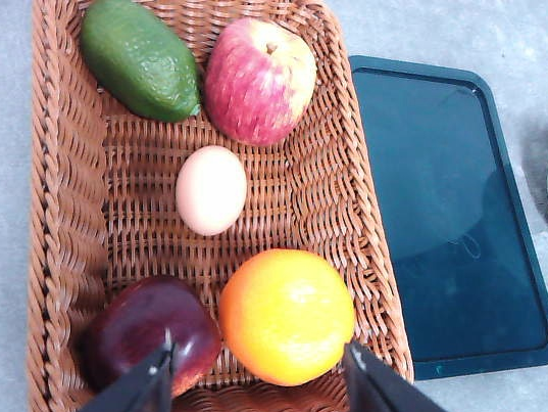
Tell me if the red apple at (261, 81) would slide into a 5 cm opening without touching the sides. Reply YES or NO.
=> NO
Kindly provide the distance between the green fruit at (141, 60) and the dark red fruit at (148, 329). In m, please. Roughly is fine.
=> roughly 0.16 m
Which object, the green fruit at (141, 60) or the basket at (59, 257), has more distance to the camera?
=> Probably the green fruit.
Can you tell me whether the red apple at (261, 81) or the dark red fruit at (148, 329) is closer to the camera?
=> The dark red fruit is in front.
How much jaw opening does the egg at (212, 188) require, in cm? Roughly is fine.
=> Close to 4 cm.
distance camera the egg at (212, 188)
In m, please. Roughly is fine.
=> Approximately 0.28 m.
